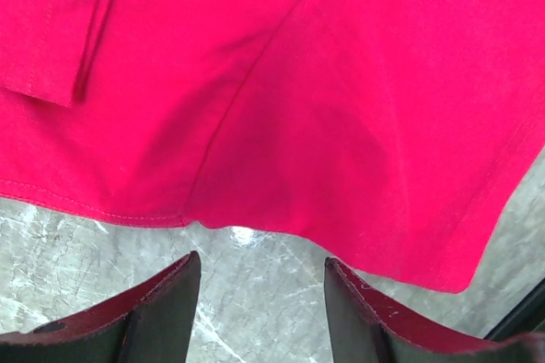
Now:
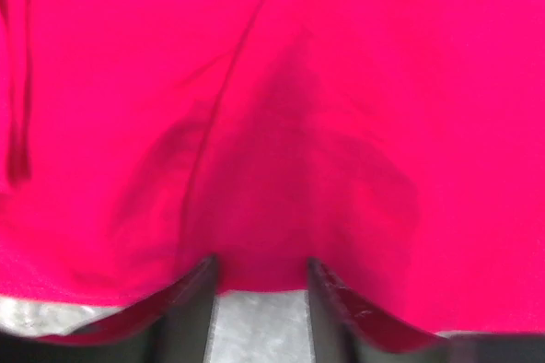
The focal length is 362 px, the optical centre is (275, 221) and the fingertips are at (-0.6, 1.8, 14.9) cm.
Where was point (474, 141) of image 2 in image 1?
[427, 134]
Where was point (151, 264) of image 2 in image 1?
[168, 194]
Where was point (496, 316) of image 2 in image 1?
[428, 275]
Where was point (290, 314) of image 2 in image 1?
[273, 255]
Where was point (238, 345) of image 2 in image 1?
[225, 279]
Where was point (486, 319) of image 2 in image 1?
[420, 276]
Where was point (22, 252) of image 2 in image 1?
[64, 165]
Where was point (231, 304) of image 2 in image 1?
[226, 239]
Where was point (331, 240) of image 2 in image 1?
[314, 194]
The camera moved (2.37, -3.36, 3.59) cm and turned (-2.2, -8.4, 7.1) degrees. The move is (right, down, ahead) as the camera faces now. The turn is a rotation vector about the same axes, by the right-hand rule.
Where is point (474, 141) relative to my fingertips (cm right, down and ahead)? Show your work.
In image 1: (427, 134)
Lens distortion: small
Without the rotation = (427, 134) rotated by (2.2, 8.4, -7.1) degrees = (482, 89)
Disparity in y = 89 - 141 = -52 px
Pixels from centre = 89 - 221 = -132 px
Depth = (focal length * move down - pixels from centre * move ahead) / disparity = (362 * (-3.36) - (-132) * 3.59) / (-52) = (-1216.32 - (-473.88)) / (-52) = -742.44 / (-52) = 14.3 cm
Right of the camera = (x - centre x) * depth / focal length = (474 - 275) * 14.3 / 362 = 7.9 cm
Down from the camera = (y - centre y) * depth / focal length = (141 - 221) * 14.3 / 362 = -3.2 cm
Offset = (right, down, depth) - fingertips = (7.9, -3.2, 14.3) - (-0.6, 1.8, 14.9) = (8.5, -5.0, -0.6) cm
Is that point where the fingertips would close? no
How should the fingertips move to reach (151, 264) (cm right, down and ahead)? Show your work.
In image 1: (168, 194)
Lens distortion: small
Without the rotation = (168, 194) rotated by (2.2, 8.4, -7.1) degrees = (220, 191)
Disparity in y = 191 - 264 = -73 px
Pixels from centre = 191 - 221 = -30 px
Depth = (focal length * move down - pixels from centre * move ahead) / disparity = (362 * (-3.36) - (-30) * 3.59) / (-73) = (-1216.32 - (-107.7)) / (-73) = -1108.62 / (-73) = 15.2 cm
Right of the camera = (x - centre x) * depth / focal length = (151 - 275) * 15.2 / 362 = -5.2 cm
Down from the camera = (y - centre y) * depth / focal length = (264 - 221) * 15.2 / 362 = 1.8 cm
Offset = (right, down, depth) - fingertips = (-5.2, 1.8, 15.2) - (-0.6, 1.8, 14.9) = (-4.6, 0.0, 0.3) cm
Is that point where the fingertips would close? maybe
